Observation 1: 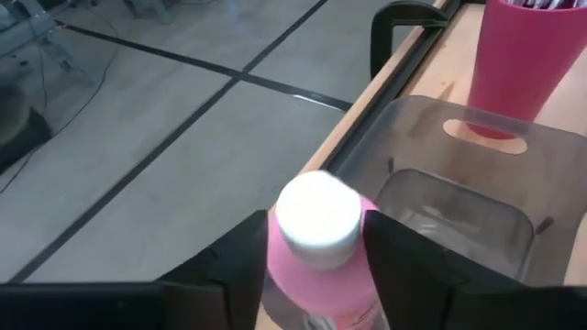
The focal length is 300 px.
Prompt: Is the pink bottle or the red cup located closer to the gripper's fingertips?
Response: the pink bottle

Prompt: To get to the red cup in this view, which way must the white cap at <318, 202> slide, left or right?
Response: right

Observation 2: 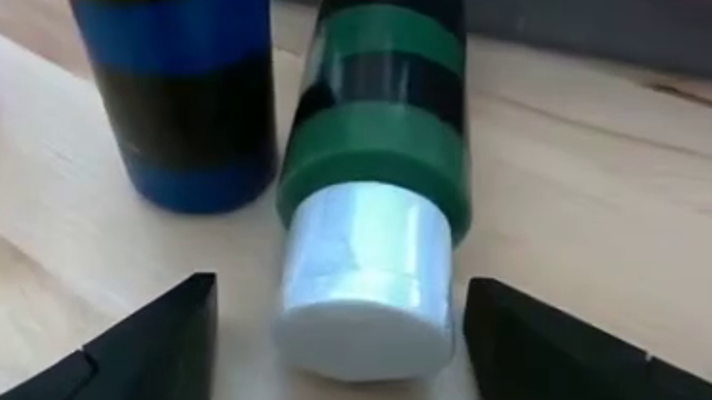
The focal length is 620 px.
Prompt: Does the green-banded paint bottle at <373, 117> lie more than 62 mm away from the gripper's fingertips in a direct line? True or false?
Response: false

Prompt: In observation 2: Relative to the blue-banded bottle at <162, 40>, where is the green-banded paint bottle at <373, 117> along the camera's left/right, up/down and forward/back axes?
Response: 33 mm to the right, then 11 mm down, then 5 mm forward

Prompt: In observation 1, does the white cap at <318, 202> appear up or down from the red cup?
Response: down

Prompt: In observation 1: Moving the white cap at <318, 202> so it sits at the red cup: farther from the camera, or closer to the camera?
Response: farther

